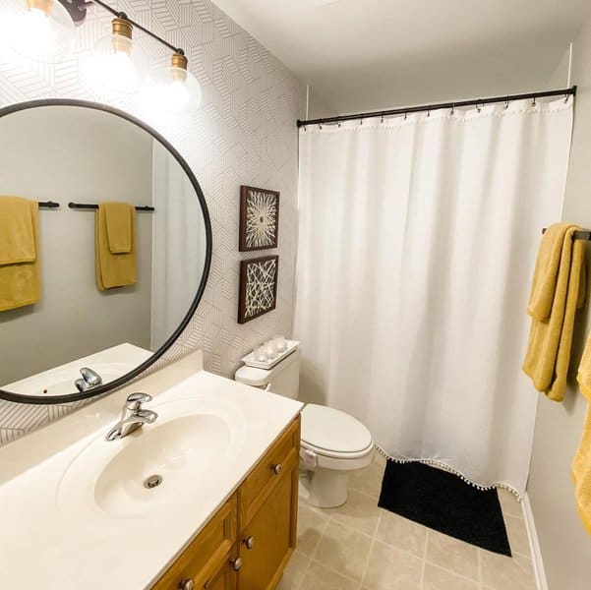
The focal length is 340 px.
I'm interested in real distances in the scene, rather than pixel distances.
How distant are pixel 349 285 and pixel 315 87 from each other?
4.15ft

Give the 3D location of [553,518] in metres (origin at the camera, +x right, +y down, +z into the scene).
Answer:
(1.04, 0.90, 1.38)

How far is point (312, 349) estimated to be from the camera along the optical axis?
2336 mm

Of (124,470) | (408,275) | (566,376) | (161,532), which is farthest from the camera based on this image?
(408,275)

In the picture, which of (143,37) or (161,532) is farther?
(143,37)

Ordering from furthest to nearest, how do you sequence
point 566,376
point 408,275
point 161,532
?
point 408,275 → point 566,376 → point 161,532

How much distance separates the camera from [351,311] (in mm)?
2182

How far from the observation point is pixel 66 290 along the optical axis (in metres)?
1.03

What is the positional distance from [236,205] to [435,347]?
1378mm

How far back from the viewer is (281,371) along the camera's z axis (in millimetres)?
1861

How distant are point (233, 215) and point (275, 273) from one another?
19.7 inches

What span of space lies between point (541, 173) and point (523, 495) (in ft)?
5.61

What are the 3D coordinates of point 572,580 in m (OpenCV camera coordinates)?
(0.91, 0.93, 1.12)

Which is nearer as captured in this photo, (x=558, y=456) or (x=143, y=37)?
(x=143, y=37)

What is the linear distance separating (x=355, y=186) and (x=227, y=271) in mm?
980

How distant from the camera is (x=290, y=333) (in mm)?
2359

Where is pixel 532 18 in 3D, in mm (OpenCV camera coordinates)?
(973, -1137, 1410)

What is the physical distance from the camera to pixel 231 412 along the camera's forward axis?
122 cm

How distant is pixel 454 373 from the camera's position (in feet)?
6.50

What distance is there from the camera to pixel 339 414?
1889 mm

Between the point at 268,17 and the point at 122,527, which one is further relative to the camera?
the point at 268,17

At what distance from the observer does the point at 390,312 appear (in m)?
2.08

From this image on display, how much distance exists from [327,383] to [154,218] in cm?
156
